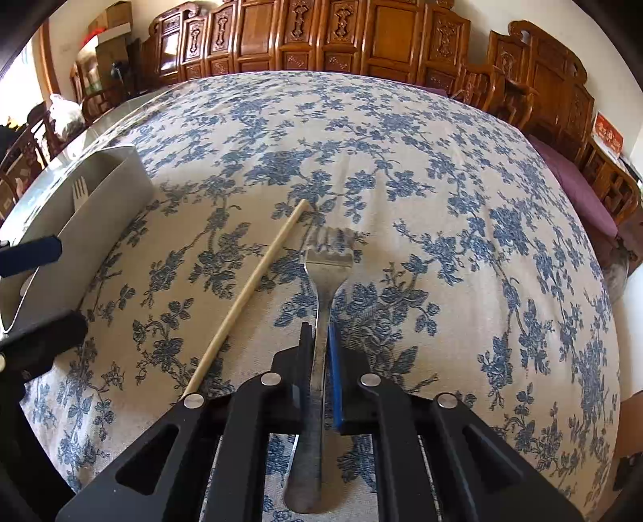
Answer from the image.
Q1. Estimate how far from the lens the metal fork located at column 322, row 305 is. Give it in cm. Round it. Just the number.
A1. 13

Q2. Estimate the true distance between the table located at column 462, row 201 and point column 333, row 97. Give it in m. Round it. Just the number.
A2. 0.29

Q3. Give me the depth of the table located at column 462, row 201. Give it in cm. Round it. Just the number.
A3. 20

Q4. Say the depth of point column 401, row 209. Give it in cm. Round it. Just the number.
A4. 19

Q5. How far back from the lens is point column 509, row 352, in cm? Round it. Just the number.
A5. 12

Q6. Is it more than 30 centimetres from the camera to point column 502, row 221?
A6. no

